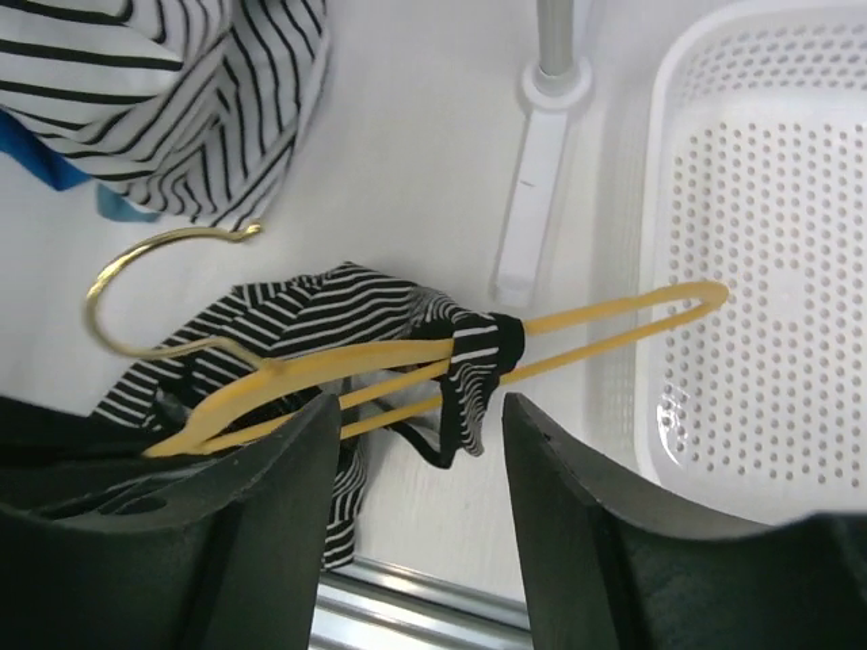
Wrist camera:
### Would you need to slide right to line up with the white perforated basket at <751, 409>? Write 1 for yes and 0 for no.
1

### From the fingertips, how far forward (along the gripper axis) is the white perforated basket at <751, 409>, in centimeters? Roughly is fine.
12 centimeters.

